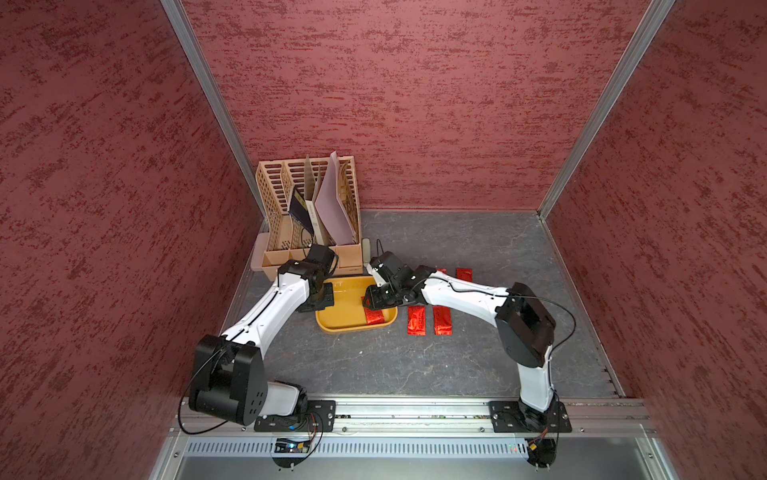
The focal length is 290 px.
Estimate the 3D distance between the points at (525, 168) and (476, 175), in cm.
18.6
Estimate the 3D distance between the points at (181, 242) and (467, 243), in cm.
92.7
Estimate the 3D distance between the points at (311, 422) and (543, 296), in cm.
81.6
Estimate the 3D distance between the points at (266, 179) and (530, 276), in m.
1.01
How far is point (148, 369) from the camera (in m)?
0.67
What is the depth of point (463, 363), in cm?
84.8
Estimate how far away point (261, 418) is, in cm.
74.9
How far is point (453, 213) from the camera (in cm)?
122.8
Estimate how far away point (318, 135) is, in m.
1.00
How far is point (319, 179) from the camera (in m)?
0.91
